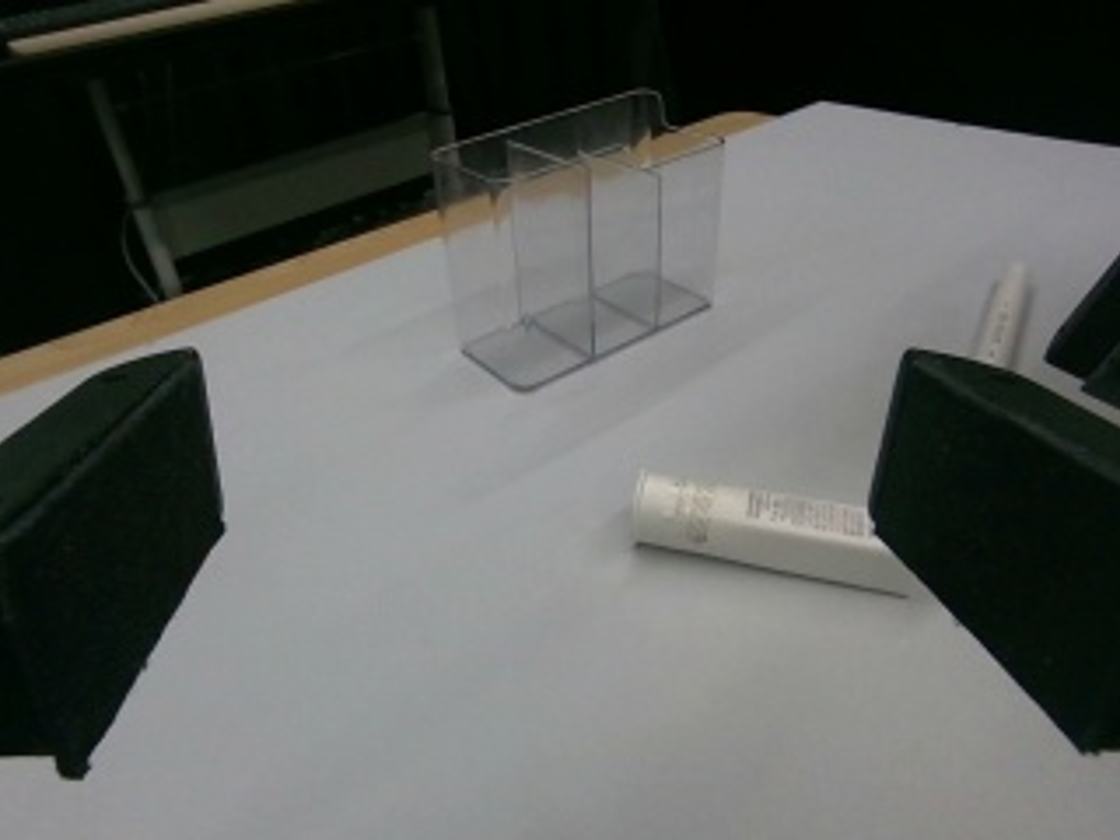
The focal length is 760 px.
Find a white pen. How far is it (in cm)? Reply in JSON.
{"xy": [1002, 327], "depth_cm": 34.4}
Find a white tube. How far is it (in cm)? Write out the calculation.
Position in the image: (764, 530)
Edges: (770, 570), (784, 494)
Apparent size = √((784 − 770)² + (570 − 494)²) = 77 px
Actual size ≈ 2.5 cm
Depth = focal length × actual size / apparent size = 760 × 2.5 / 77 = 24.7 cm
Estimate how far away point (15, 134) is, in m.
1.54
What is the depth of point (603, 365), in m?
0.37
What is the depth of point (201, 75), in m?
1.86
